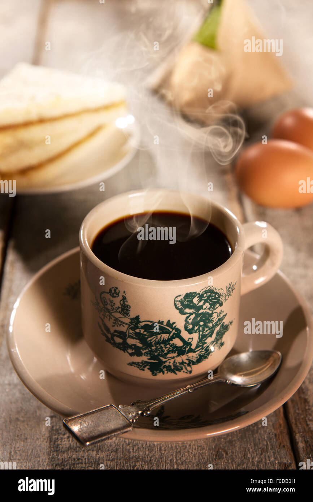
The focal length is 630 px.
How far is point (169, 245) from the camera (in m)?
0.329
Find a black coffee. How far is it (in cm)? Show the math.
Location: (162, 246)
Edge pixels: (92, 244), (230, 247)
Apparent size = √((230 - 92)² + (247 - 244)²) = 138 px
Real size ≈ 7.1 cm
Distance = focal length · real size / apparent size = 630 · 7.1 / 138 = 32.4 cm
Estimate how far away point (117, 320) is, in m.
0.301
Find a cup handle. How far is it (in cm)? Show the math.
Location: (267, 256)
Edge pixels: (257, 287), (265, 222)
Apparent size = √((265 - 257)² + (287 - 222)²) = 65 px
Real size ≈ 3.5 cm
Distance = focal length · real size / apparent size = 630 · 3.5 / 65 = 33.9 cm
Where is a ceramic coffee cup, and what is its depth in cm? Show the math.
Location: (168, 307)
Edge pixels: (98, 356), (263, 221)
Apparent size = √((263 - 98)² + (356 - 221)²) = 213 px
Real size ≈ 10.4 cm
Distance = focal length · real size / apparent size = 630 · 10.4 / 213 = 30.8 cm
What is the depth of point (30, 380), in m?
0.303
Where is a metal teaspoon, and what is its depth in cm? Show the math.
Location: (127, 415)
Edge pixels: (72, 433), (279, 356)
Apparent size = √((279 - 72)² + (433 - 356)²) = 221 px
Real size ≈ 10.4 cm
Distance = focal length · real size / apparent size = 630 · 10.4 / 221 = 29.6 cm
